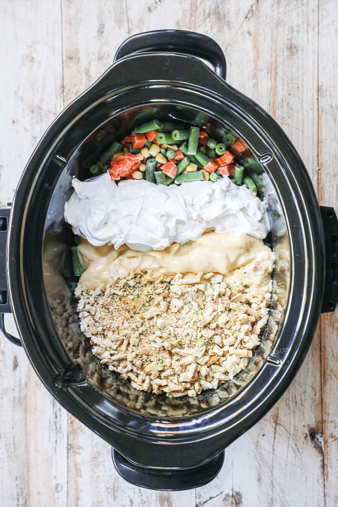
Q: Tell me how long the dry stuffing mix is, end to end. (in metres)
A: 0.185 m
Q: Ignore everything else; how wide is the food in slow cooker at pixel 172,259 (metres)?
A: 0.189 m
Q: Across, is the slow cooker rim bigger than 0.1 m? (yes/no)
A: yes
